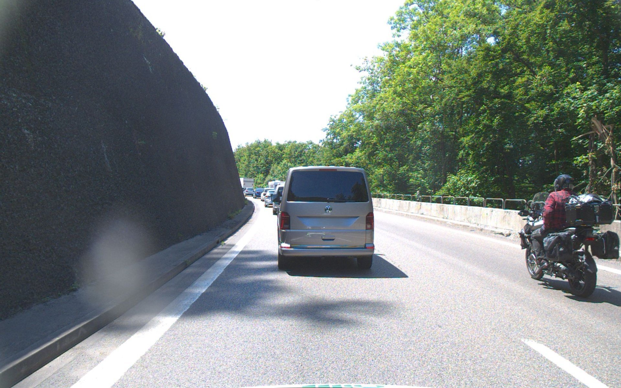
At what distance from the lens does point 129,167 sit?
35.9ft

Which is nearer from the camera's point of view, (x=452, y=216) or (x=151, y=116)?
(x=151, y=116)

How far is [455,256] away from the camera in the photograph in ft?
41.4

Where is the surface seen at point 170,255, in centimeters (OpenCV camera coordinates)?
(-311, 133, 1120)

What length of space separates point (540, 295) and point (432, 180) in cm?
3482

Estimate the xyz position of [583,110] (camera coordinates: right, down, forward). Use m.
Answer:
(10.80, -3.07, 21.00)

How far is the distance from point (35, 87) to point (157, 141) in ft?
21.4

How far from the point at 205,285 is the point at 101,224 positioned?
1.99 m

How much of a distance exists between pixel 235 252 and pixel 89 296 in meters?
6.24

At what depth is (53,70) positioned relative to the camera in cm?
839

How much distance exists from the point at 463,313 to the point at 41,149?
6075 mm

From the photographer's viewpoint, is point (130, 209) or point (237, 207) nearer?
point (130, 209)

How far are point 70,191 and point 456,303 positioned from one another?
5812 mm

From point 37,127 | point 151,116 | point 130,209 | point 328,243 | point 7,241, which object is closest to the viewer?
point 7,241

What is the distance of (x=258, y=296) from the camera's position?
25.5 feet

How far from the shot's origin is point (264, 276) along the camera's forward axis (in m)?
9.45

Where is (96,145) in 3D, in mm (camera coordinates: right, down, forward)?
(-3937, -771, 9403)

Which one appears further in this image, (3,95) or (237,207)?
(237,207)

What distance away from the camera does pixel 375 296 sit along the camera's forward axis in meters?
7.75

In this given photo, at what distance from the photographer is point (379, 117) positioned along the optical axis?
5488 cm

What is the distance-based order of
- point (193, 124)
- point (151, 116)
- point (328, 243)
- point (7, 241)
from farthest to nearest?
point (193, 124) > point (151, 116) > point (328, 243) > point (7, 241)

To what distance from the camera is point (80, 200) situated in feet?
26.5

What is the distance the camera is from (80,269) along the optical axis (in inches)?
294
